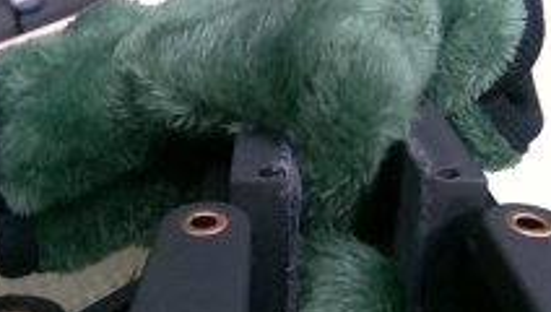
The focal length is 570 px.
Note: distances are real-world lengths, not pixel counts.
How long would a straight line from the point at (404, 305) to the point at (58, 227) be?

~7 centimetres

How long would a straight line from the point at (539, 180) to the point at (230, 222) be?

~47 centimetres

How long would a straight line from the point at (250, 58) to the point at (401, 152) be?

~3 centimetres

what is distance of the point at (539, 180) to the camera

~48 centimetres

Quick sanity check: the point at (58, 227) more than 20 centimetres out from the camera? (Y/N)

N

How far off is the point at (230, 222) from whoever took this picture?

~7 centimetres

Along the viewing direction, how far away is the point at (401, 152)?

~9 centimetres

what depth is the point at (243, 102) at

~9 centimetres

